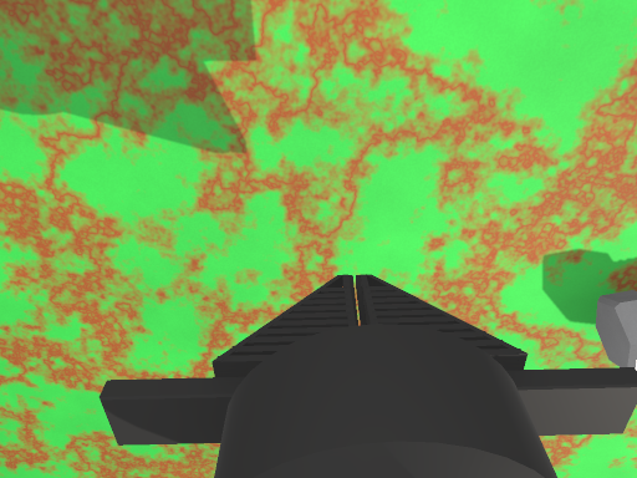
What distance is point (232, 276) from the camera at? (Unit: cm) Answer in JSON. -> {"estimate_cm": 21.2}
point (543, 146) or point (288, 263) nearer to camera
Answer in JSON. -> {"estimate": "point (543, 146)"}
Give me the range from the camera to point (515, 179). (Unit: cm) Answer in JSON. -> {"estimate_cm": 18.6}
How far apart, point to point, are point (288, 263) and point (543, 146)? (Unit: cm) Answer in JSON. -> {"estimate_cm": 11.1}
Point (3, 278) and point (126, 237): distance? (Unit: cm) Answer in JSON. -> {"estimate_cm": 6.4}
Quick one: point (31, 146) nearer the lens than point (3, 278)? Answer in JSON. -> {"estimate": true}
